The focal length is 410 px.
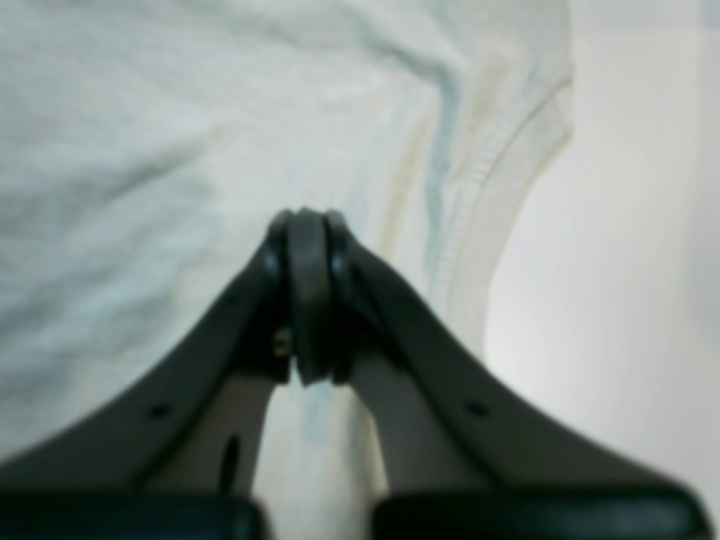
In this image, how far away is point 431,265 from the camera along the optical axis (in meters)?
0.178

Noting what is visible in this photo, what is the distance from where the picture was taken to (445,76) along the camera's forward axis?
0.584 feet

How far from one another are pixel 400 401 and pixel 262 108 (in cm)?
13.0

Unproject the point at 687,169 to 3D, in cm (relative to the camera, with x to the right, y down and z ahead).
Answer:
(15.6, -4.8, 21.1)

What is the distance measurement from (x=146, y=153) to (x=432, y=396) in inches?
5.52

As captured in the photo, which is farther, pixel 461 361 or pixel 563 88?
pixel 563 88

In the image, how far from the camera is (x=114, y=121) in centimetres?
14.5

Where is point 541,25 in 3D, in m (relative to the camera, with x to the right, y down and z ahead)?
(0.080, -0.109, 0.190)

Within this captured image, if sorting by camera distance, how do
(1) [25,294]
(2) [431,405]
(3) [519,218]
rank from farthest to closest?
(3) [519,218] → (1) [25,294] → (2) [431,405]

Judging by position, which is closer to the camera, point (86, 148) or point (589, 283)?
point (86, 148)

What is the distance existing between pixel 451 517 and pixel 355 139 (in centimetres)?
15.1

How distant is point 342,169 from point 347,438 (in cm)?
11.1

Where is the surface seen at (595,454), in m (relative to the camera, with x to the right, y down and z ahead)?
(0.029, 0.023, 0.054)

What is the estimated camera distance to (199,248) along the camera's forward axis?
154mm

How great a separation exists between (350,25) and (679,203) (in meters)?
0.176

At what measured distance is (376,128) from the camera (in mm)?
171

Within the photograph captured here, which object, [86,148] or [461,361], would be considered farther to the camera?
[86,148]

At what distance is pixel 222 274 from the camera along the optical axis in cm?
15.6

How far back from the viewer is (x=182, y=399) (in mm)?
58

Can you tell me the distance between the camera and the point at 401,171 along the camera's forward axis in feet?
0.570

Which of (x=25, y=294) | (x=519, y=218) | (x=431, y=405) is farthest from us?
(x=519, y=218)

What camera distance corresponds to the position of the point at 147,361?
14.9 centimetres

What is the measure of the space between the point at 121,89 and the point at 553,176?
0.183 m
